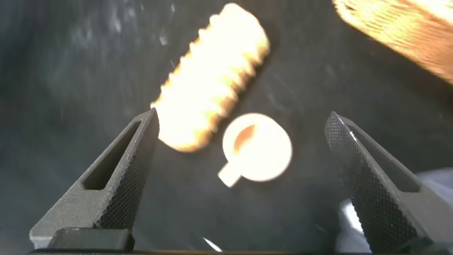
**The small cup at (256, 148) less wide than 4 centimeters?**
Nope

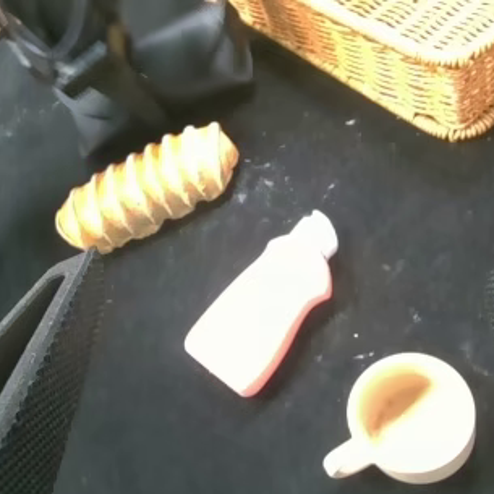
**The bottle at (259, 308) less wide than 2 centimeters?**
Nope

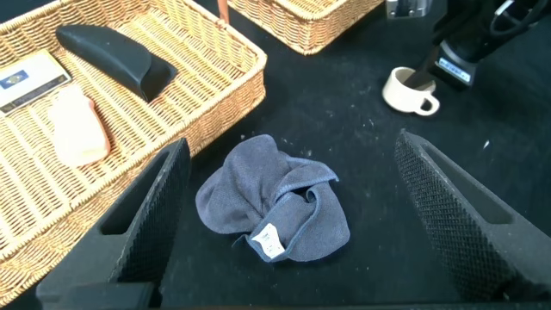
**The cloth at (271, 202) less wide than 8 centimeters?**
Nope

